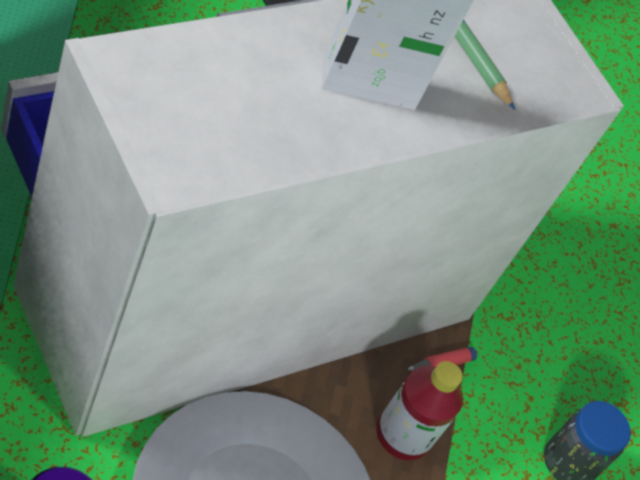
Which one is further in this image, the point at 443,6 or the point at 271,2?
the point at 271,2

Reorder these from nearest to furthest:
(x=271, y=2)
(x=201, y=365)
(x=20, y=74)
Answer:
(x=201, y=365), (x=271, y=2), (x=20, y=74)

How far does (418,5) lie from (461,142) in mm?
157

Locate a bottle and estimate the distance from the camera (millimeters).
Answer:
(421,411), 1449 millimeters

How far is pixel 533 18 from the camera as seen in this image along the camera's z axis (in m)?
1.391

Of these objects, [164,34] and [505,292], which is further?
[505,292]

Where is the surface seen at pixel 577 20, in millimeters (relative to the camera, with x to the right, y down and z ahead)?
(385, -328, 2047)

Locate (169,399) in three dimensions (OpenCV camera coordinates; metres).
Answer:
(-0.160, 0.169, 1.450)

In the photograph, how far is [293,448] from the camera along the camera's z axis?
4.875 feet

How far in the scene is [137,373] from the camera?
53.43 inches

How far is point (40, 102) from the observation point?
1.441 m

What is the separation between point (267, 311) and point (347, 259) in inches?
3.83

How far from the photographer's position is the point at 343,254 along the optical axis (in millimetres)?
1341

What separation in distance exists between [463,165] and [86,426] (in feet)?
1.553

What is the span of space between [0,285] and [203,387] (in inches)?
47.86

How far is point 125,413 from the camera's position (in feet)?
4.686

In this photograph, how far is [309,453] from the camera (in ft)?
4.875

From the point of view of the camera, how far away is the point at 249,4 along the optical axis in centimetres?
186.5
